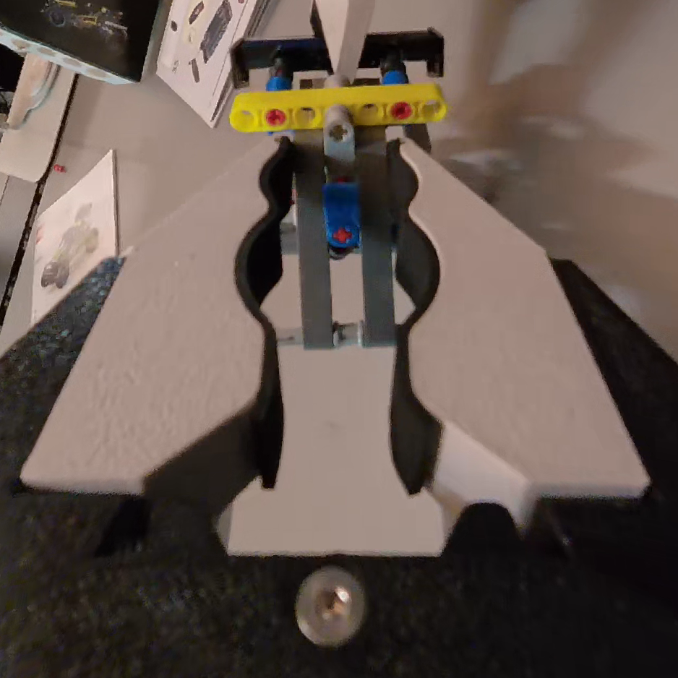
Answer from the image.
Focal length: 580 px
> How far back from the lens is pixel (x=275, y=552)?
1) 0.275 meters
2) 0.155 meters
1) 0.275 meters
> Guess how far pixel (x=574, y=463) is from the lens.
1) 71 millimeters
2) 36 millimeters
1) 71 millimeters
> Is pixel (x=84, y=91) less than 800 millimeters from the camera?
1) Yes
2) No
1) Yes
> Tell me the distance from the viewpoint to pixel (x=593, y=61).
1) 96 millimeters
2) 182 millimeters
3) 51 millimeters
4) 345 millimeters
2) 182 millimeters
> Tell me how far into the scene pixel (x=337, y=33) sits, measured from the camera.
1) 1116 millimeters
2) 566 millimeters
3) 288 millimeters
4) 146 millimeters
4) 146 millimeters
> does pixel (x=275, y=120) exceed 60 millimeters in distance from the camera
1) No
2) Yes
2) Yes
